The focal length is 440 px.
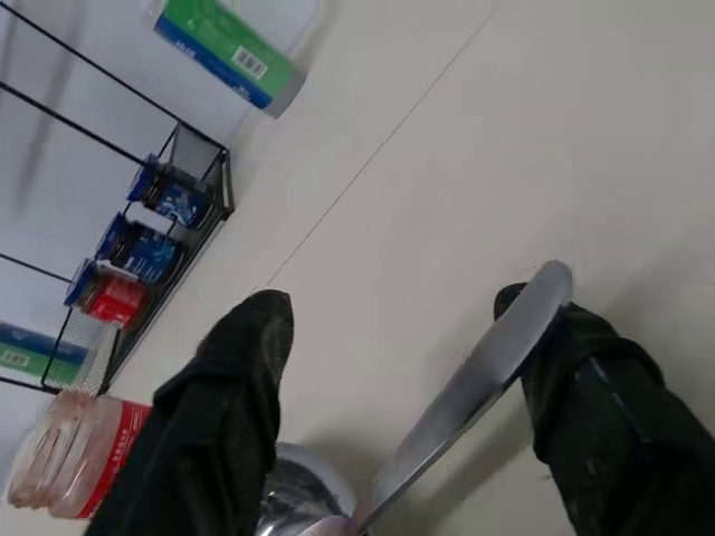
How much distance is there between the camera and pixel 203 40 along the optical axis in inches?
15.87

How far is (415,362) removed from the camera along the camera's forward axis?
0.16m

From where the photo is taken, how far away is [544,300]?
0.08 m

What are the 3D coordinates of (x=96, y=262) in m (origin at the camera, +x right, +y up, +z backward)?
(-0.296, 0.008, -0.508)

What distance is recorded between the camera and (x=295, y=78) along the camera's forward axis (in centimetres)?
45.0

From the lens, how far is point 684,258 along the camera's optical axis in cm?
10.9

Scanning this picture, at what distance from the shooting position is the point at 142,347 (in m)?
0.48

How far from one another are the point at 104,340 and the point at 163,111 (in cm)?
35.0

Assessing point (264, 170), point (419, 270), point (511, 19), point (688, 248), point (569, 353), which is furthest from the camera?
point (264, 170)

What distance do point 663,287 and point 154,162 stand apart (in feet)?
1.57

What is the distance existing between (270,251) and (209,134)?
0.37 metres

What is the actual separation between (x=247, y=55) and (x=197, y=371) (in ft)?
1.38

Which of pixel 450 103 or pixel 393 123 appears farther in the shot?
pixel 393 123

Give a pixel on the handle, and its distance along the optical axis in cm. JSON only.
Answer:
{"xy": [482, 369], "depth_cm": 7.8}

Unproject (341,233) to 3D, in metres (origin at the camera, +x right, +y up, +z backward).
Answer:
(-0.006, 0.020, -0.252)

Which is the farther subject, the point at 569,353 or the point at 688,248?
the point at 688,248

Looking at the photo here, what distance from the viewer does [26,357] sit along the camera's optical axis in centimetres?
61.4

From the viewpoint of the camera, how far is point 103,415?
214 mm
